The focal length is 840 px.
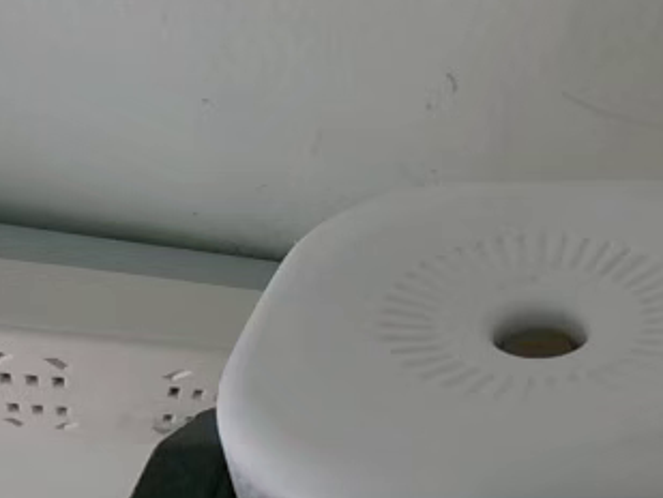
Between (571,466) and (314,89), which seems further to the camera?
(314,89)

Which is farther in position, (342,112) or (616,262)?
(342,112)

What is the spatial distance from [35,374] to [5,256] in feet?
0.11

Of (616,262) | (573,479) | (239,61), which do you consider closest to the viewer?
(573,479)

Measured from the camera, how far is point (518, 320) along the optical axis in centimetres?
7.9

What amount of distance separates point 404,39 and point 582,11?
0.109ft

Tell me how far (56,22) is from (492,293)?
4.43 inches

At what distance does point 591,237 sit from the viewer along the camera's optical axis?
0.286ft

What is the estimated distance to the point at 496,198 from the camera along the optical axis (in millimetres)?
96

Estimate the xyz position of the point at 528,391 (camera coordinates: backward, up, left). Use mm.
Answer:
(-66, -12, -16)

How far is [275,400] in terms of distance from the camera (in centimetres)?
6.9

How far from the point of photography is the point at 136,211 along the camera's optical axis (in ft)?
0.69

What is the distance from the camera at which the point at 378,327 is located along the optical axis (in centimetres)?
7.7

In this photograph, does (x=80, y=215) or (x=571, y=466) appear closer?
(x=571, y=466)

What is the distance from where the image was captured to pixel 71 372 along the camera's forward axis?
0.725ft

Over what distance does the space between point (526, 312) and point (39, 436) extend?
0.21 m

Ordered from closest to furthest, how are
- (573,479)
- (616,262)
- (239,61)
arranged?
(573,479), (616,262), (239,61)

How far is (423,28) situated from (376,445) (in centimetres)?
11.0

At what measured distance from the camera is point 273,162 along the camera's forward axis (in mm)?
194

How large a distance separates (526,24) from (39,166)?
0.365ft

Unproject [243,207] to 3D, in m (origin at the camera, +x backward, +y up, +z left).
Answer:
(-0.209, 0.010, 0.020)

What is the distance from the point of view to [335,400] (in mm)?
68

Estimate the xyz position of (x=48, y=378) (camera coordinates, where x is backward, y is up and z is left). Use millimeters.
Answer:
(-224, -34, 72)
